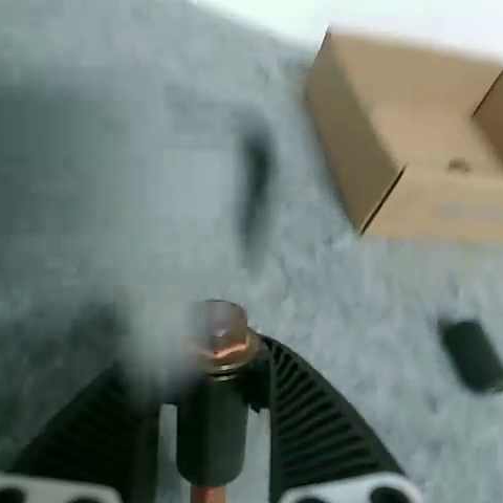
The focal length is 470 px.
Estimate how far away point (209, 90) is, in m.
0.333
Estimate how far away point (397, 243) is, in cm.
27.7
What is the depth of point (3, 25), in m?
0.320
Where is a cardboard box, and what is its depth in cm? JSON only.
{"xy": [461, 215], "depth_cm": 26.9}
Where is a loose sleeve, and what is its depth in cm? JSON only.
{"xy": [476, 355], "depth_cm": 21.6}
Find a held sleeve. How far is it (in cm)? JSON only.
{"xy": [211, 418], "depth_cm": 11.1}
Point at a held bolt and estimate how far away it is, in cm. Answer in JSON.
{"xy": [214, 335], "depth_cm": 10.9}
